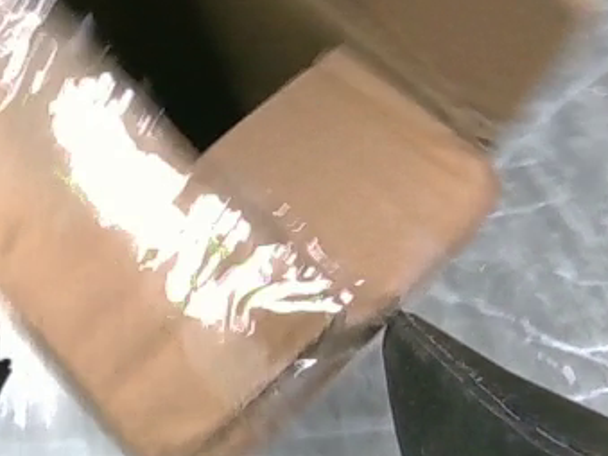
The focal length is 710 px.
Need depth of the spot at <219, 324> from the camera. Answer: approx. 13.9 centimeters
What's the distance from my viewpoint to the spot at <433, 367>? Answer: approx. 12.0 centimeters
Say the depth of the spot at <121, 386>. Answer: approx. 13.7 centimeters
